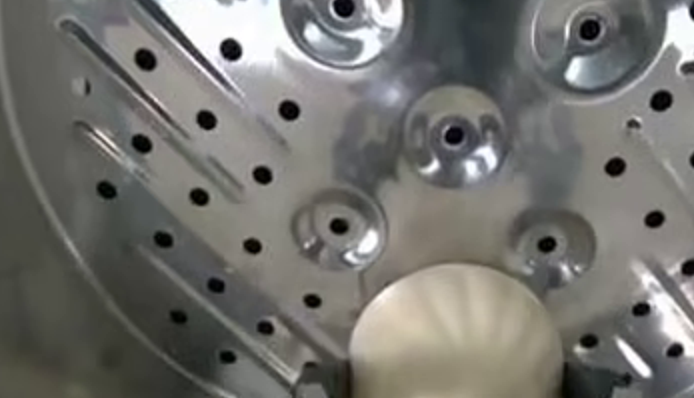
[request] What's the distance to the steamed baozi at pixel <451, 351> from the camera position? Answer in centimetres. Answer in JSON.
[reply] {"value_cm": 22.2}
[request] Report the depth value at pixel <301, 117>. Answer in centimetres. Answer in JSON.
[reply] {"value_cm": 21.1}
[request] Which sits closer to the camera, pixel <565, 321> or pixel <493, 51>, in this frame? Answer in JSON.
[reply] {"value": "pixel <493, 51>"}
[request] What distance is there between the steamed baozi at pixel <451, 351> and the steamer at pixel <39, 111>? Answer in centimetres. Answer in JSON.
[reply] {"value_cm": 15.5}
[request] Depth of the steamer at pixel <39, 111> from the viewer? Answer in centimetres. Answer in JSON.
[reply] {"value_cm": 22.2}
